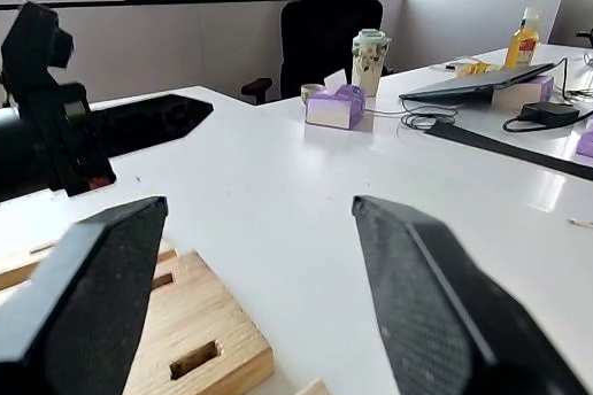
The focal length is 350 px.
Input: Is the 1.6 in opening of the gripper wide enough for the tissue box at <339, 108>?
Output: Nope.
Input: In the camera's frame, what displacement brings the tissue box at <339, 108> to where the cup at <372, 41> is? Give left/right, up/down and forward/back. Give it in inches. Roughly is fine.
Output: 4 in to the right, 7 in up, 6 in forward.
